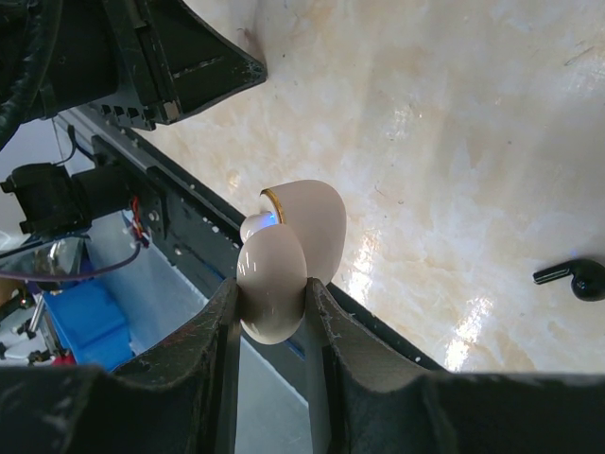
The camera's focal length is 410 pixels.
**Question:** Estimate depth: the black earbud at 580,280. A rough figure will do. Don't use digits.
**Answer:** Eighteen centimetres.

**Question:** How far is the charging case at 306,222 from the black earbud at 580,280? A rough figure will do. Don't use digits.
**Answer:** Twelve centimetres.

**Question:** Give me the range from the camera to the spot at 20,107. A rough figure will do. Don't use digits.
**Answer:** Seventeen centimetres.

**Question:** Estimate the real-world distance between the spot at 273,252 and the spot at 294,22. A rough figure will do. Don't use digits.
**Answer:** Eighteen centimetres.

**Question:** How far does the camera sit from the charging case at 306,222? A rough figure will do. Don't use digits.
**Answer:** Fourteen centimetres.

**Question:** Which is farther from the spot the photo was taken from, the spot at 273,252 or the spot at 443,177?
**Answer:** The spot at 443,177.

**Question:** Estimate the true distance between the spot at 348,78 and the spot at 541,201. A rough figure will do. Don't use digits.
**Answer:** Twelve centimetres.

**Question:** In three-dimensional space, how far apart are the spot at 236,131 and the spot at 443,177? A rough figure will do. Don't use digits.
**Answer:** Eighteen centimetres.

